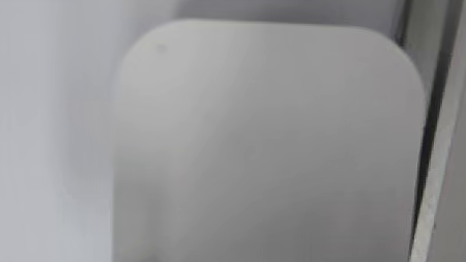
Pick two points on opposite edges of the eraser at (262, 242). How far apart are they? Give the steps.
Real size: about 6.2 cm
Edge pixels: (114, 242), (408, 243)
Apparent size = sqrt((408 - 114)^2 + (243 - 242)^2) = 294 px
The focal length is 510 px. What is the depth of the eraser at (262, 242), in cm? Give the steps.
Depth = focal length * real size / apparent size = 510 * 6.2 / 294 = 10.8 cm
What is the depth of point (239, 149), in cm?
10.3
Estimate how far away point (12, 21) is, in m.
0.148
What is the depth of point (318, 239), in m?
0.105
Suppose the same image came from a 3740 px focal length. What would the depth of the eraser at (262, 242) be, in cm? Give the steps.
Depth = focal length * real size / apparent size = 3740 * 6.2 / 294 = 78.9 cm
